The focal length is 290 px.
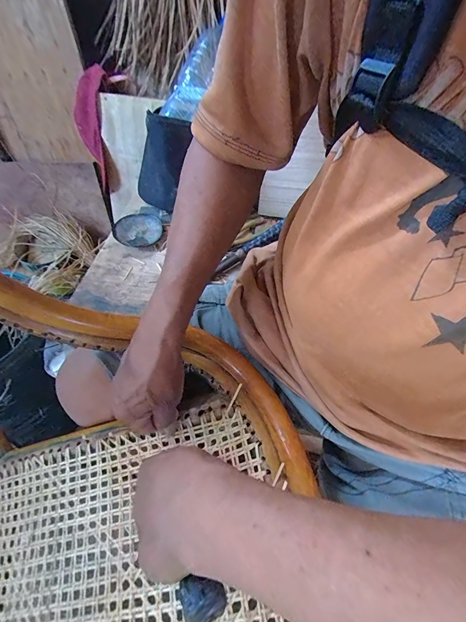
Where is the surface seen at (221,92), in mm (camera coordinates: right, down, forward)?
(-10, -177, 237)

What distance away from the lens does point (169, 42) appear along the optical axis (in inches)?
24.80

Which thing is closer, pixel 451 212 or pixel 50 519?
pixel 451 212

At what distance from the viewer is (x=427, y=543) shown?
11.3 centimetres

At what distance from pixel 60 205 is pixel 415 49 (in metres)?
1.040

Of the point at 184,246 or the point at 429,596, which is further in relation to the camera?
the point at 184,246

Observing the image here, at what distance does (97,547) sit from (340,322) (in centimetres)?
32.0

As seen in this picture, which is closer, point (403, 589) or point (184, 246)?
point (403, 589)

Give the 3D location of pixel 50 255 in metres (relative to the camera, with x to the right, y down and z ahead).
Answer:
(-0.542, -0.166, 0.869)

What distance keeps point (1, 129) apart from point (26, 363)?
2.760ft

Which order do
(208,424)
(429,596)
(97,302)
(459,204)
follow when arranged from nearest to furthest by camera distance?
(429,596), (459,204), (208,424), (97,302)

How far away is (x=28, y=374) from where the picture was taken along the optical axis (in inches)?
19.86

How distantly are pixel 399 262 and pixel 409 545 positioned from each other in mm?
160

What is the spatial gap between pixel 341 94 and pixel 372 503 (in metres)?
0.347

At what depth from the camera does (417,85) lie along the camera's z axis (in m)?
0.156

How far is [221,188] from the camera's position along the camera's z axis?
0.265m

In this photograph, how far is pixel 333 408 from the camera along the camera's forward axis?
0.283 m

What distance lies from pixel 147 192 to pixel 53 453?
0.554 metres

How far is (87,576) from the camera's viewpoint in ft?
0.923

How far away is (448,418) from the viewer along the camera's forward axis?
0.217 meters

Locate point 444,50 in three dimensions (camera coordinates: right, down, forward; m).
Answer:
(0.102, -0.125, 0.141)

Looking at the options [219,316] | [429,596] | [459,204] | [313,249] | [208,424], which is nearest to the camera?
[429,596]

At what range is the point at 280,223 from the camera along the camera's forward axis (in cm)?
59.7
